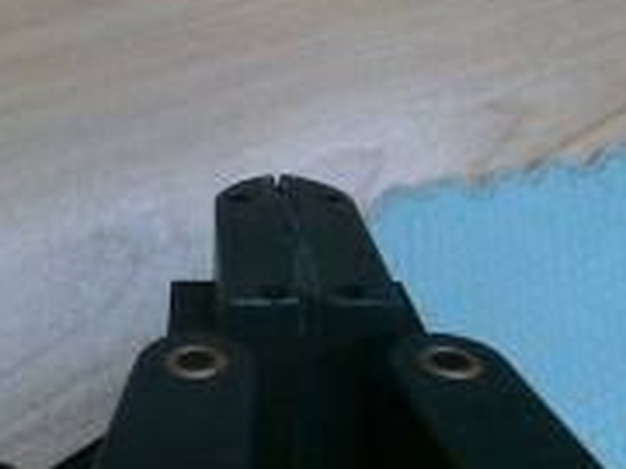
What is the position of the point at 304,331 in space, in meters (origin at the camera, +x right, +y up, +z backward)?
(-0.001, -0.010, -0.083)

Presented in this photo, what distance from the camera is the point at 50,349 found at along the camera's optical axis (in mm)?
116

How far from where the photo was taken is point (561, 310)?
0.481 ft

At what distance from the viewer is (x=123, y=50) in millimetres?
143

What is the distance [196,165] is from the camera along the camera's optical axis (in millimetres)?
137

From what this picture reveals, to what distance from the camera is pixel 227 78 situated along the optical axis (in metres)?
0.147

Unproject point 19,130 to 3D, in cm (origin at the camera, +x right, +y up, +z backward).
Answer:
(-5.3, 1.9, -13.0)

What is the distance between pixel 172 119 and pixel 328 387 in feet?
0.239

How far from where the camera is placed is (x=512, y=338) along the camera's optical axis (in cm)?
14.1

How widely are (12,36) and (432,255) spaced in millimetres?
90

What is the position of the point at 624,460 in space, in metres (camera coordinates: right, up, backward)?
(0.051, -0.038, -0.137)

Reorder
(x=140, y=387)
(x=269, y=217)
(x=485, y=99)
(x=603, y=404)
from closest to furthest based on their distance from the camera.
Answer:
(x=140, y=387), (x=269, y=217), (x=603, y=404), (x=485, y=99)

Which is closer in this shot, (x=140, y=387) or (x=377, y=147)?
(x=140, y=387)

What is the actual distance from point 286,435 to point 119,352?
45 mm

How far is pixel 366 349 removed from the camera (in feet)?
0.277

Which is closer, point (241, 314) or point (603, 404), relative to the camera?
point (241, 314)

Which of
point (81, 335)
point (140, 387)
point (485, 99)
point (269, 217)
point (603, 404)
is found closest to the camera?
point (140, 387)

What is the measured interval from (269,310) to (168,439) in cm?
2.3

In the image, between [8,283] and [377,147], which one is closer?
[8,283]

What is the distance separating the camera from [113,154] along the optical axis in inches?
5.24

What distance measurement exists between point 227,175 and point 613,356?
0.252 ft

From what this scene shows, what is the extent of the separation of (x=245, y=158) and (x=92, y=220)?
0.031m

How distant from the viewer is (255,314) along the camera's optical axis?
82mm
